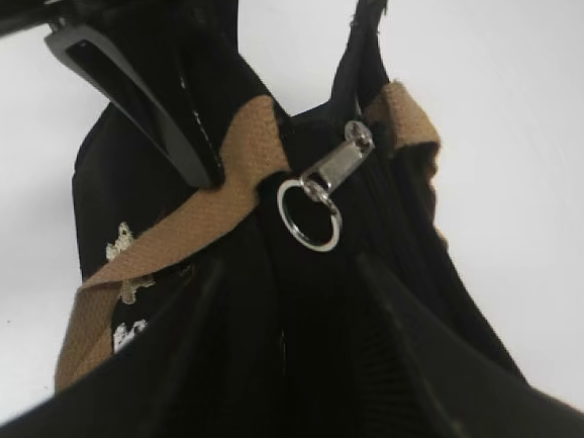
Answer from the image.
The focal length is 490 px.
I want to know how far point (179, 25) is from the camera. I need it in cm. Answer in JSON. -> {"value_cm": 15.5}
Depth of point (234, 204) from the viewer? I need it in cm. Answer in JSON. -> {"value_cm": 17.3}
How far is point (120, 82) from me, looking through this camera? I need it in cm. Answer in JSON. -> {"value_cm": 17.2}
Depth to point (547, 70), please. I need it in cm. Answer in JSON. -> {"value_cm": 46.5}
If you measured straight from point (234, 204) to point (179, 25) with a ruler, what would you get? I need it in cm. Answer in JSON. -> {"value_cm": 6.1}
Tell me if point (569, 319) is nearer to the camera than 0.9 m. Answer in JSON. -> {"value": true}
